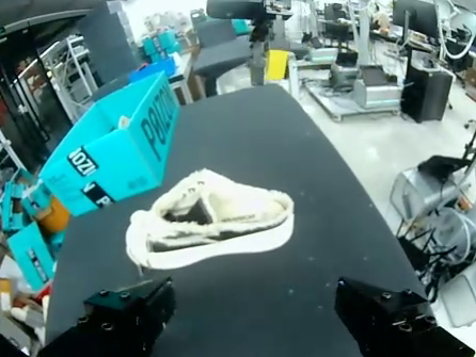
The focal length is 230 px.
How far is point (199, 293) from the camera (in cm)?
29.2
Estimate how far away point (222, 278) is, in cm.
30.1
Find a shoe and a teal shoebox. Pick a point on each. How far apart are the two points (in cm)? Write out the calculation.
Shoe: at (210, 215), depth ≈ 28.8 cm
Teal shoebox: at (111, 159), depth ≈ 36.9 cm
Difference in the image plane ≈ 24.2 cm
Depth difference = 36.9 − 28.8 = 8.1 cm
Distance = √(difference in the image plane² + depth difference²) = √(24.2² + 8.1²) = 25.5 cm
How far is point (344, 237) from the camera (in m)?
0.309
